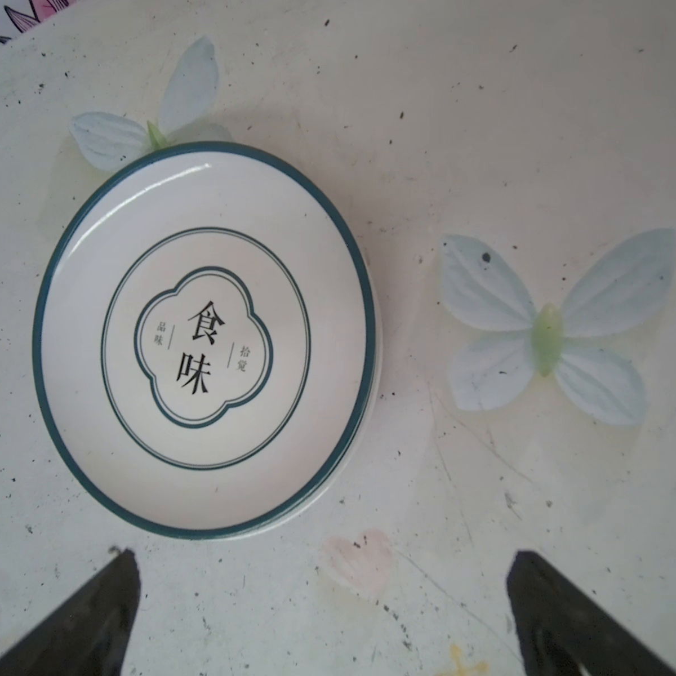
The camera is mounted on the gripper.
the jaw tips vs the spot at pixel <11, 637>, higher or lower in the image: higher
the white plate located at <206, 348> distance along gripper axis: 12 cm
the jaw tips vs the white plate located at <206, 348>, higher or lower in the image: lower
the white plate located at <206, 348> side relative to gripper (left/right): left
